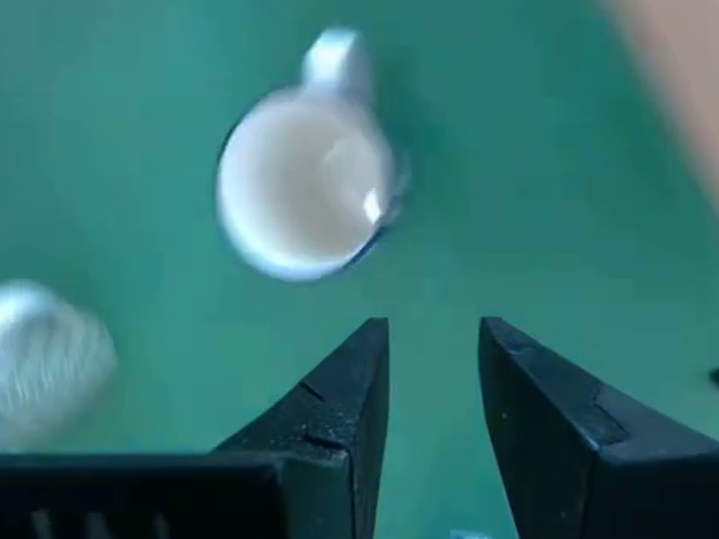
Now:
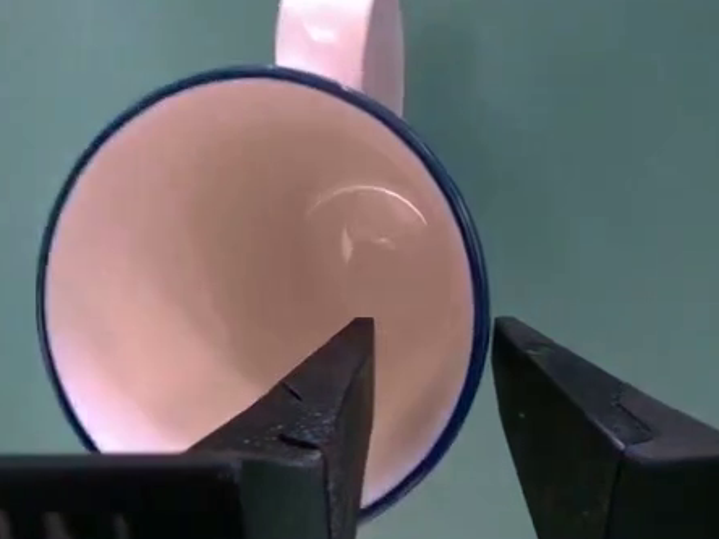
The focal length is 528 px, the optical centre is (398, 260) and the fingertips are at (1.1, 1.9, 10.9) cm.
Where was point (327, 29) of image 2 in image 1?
[329, 73]
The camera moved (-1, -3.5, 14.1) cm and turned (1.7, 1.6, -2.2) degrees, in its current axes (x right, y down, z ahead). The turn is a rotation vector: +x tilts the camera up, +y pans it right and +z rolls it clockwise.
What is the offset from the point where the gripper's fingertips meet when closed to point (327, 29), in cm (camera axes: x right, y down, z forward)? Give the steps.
Match in image 1: (329, 73)
Lens distortion: small
Without the rotation = (329, 73) rotated by (-1.7, -1.6, 2.2) degrees = (322, 87)
Shift in y = 87 − 29 = 58 px
Pixels from centre = 87 − 260 = -173 px
Depth = (focal length × move down − pixels from centre × move ahead) ÷ shift = (528 × (-3.5) − (-173) × 14.1) ÷ 58 = (-1848 − (-2439.3)) ÷ 58 = 591.3 ÷ 58 = 10.2 cm
Right of the camera = (x − centre x) × depth ÷ focal length = (327 − 398) × 10.2 ÷ 528 = -1.4 cm
Down from the camera = (y − centre y) × depth ÷ focal length = (29 − 260) × 10.2 ÷ 528 = -4.5 cm
From the fingertips = (right, down, depth) − fingertips = (-1.4, -4.5, 10.2) − (1.1, 1.9, 10.9) = (-2.5, -6.4, -0.7) cm
Would the fingertips close on that exact spot? no
